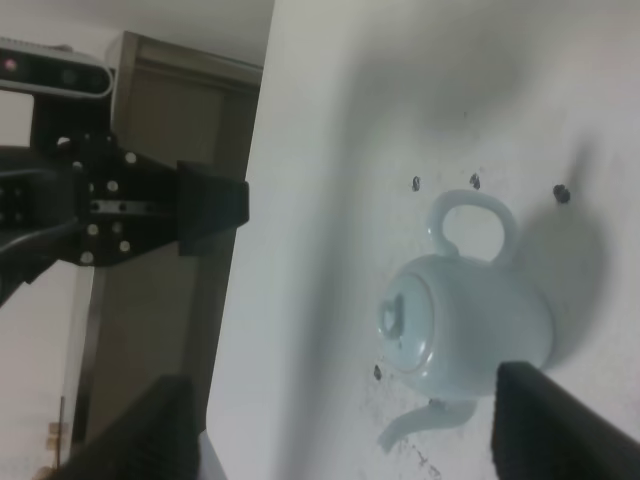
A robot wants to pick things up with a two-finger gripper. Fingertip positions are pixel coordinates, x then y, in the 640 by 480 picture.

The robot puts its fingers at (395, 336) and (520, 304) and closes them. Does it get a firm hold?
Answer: Yes

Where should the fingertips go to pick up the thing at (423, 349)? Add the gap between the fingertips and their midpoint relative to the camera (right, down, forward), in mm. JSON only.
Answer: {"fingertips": [[448, 239], [456, 420]], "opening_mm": 85, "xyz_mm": [64, 49, 242]}

